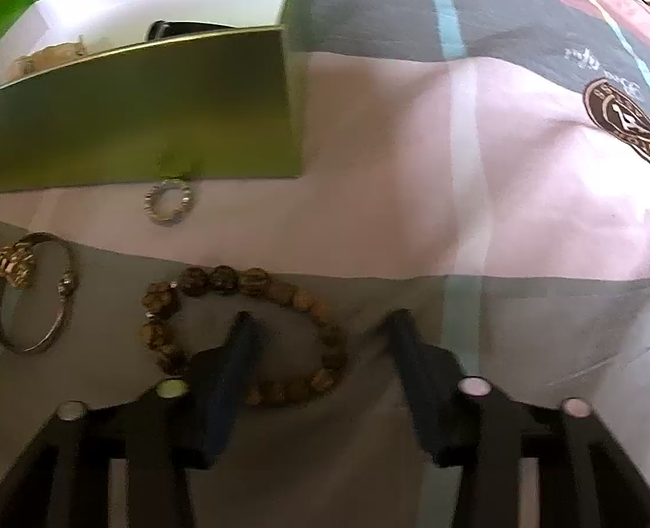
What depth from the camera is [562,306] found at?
124mm

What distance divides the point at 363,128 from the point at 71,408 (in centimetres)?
15.5

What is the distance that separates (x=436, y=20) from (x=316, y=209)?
170 mm

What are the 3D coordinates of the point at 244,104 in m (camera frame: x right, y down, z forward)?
(-0.026, -0.051, 0.105)

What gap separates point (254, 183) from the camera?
5.76 inches

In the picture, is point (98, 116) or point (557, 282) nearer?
point (98, 116)

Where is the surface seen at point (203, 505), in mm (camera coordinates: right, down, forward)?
(-42, 86, 100)

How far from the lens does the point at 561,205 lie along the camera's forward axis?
0.139 meters

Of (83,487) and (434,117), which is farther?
(434,117)

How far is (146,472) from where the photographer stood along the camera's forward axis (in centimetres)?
5.2

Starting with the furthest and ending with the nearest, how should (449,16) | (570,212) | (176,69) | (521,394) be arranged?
(449,16) → (570,212) → (521,394) → (176,69)

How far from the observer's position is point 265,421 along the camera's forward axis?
112 mm

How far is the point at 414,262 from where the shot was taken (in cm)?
13.2

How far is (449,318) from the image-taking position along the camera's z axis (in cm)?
12.4

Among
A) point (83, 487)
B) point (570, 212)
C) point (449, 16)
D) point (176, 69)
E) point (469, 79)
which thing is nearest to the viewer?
point (83, 487)

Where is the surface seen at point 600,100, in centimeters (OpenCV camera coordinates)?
(18.5, -10.3, 16.7)

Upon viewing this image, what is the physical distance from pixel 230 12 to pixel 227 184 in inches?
5.94

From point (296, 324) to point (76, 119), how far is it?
115 mm

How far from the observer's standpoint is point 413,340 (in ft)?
0.329

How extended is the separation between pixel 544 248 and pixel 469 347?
56 mm

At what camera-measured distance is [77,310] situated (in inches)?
4.95

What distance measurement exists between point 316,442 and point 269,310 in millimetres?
49

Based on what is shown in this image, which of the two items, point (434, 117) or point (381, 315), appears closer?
point (381, 315)
